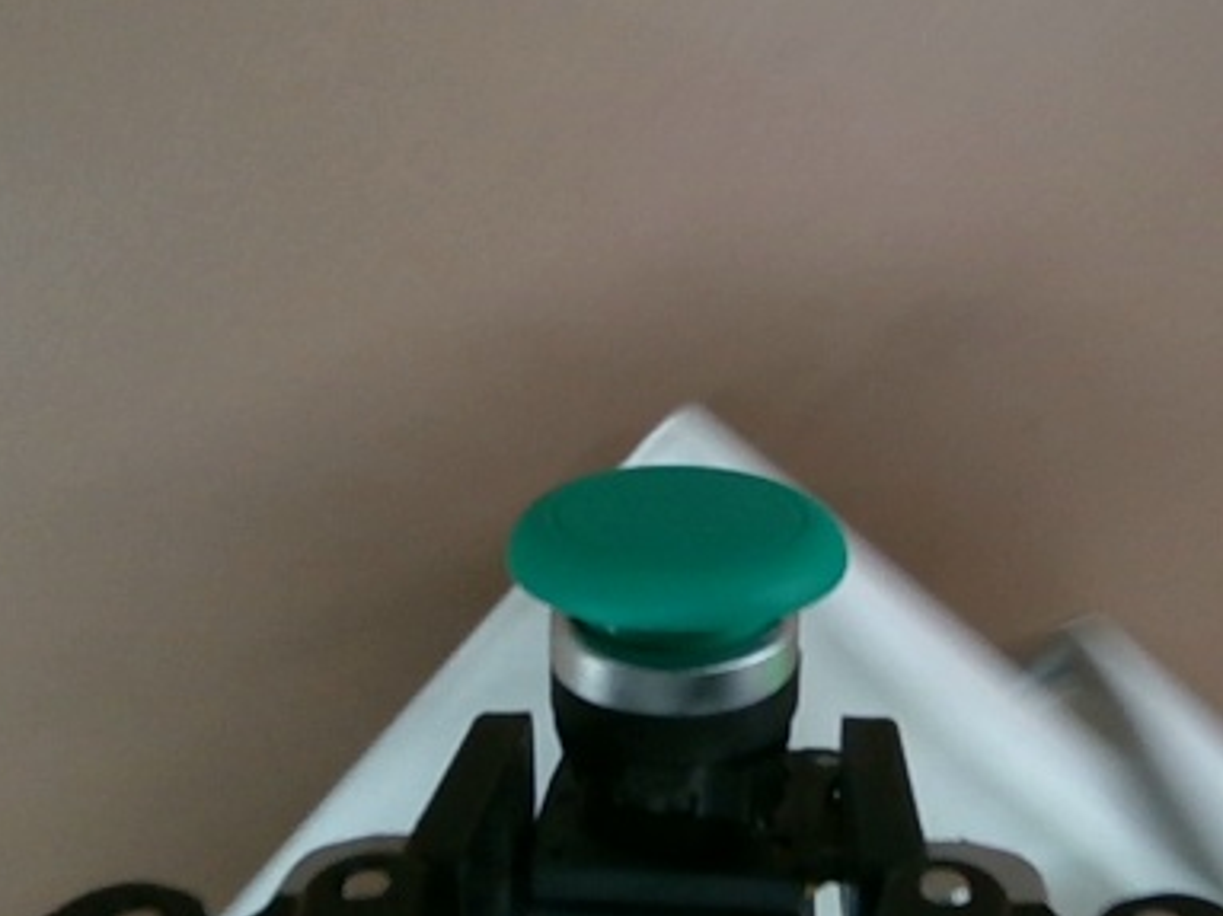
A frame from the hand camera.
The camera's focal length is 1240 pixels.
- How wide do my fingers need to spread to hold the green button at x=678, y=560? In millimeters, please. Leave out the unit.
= 40
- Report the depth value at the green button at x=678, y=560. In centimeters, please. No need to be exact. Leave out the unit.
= 15
